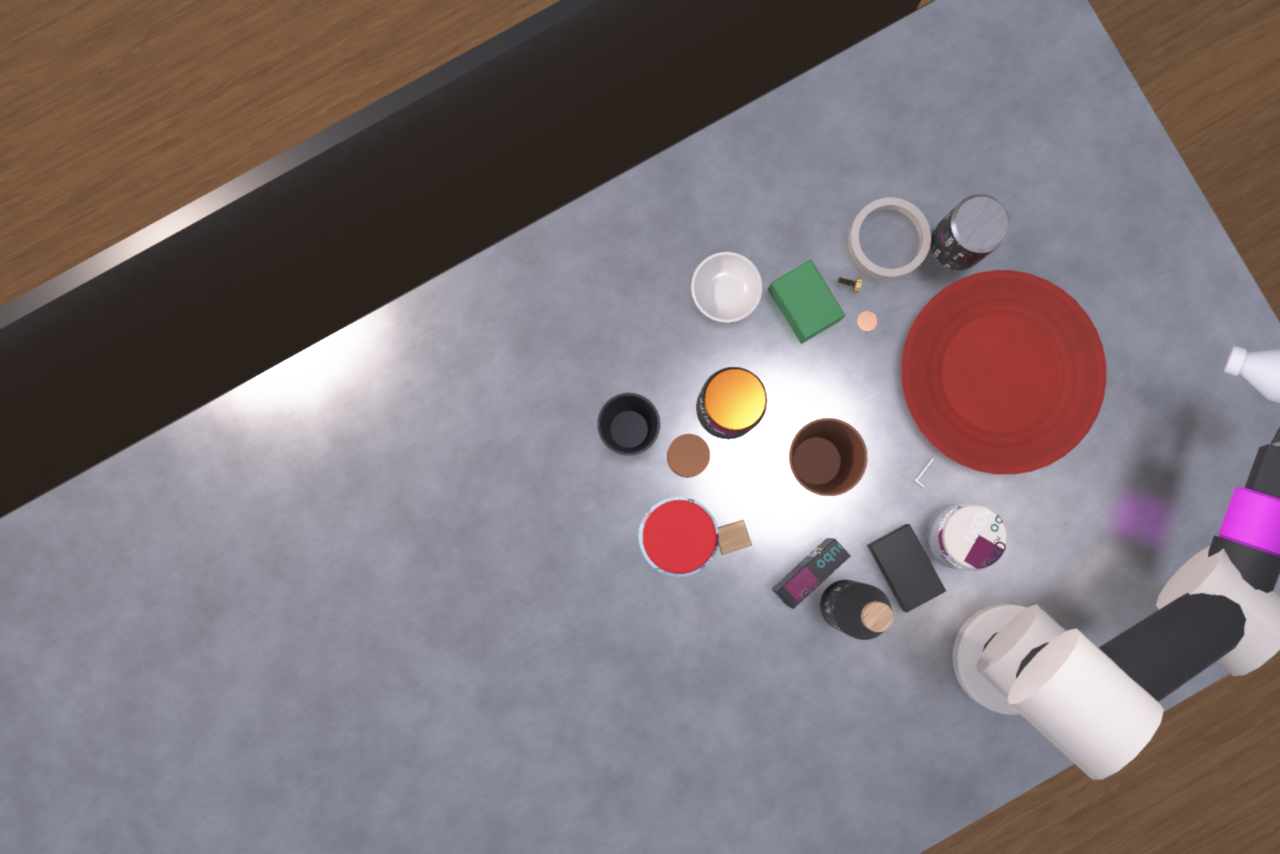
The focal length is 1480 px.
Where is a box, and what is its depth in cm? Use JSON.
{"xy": [811, 572], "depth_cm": 166.0}
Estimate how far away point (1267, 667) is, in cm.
256.5
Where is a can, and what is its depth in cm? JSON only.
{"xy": [970, 232], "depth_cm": 163.6}
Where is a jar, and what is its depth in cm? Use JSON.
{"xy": [966, 536], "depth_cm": 164.0}
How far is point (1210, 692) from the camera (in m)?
2.561
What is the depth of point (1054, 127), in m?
1.769
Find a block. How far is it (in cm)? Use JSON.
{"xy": [806, 301], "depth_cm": 170.3}
